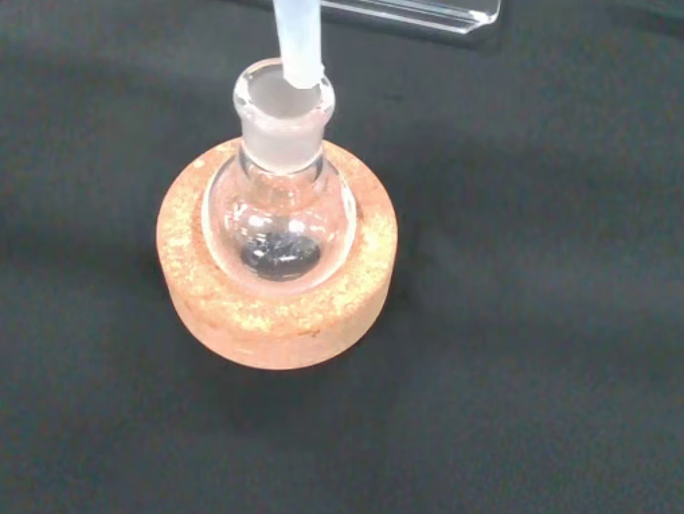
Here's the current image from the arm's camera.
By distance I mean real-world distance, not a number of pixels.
Input: Next, the distance between point (480, 236) and point (34, 424).
Output: around 163 mm
Input: Give the depth of point (301, 451) relative to the camera.
Output: around 257 mm
Input: how much behind point (247, 245) is point (550, 256)
Output: around 50 mm
Input: How far is it from point (301, 451) over to point (550, 256)?
Output: around 116 mm
